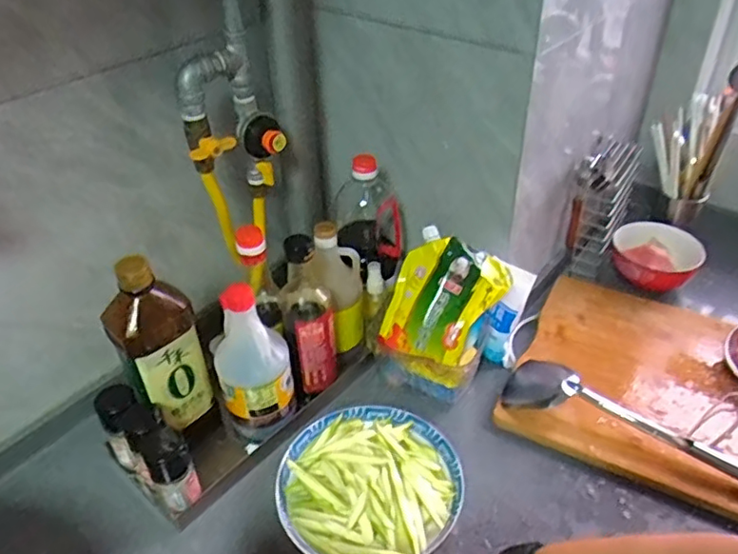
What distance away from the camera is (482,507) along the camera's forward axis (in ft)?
2.29

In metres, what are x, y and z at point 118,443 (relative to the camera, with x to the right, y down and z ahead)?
(-0.291, 0.193, 0.705)

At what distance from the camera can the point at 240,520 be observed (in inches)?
27.54

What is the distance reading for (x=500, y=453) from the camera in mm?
749

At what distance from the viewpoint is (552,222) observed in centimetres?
92.8

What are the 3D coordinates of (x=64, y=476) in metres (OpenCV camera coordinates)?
(-0.368, 0.241, 0.733)

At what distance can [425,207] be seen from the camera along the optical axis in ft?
2.89

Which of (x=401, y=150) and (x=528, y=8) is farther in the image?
(x=401, y=150)

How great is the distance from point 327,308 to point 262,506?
0.794 feet

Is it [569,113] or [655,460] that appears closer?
[655,460]

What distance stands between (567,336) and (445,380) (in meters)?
0.22

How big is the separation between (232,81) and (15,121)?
23.0 cm

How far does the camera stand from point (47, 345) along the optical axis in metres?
0.73

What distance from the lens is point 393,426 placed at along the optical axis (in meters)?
0.72

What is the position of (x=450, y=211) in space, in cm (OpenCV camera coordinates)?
(11.6, -9.3, 85.7)

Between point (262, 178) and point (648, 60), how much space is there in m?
0.69

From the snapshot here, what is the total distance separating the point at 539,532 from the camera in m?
0.68

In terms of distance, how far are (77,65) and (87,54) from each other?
1.7 cm

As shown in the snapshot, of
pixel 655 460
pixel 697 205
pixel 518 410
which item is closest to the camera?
pixel 655 460

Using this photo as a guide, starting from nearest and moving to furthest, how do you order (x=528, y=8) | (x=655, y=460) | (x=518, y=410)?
(x=528, y=8) → (x=655, y=460) → (x=518, y=410)

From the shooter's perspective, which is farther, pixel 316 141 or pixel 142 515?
pixel 316 141

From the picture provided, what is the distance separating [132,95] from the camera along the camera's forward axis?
70.0 cm

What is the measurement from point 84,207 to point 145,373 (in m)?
0.21
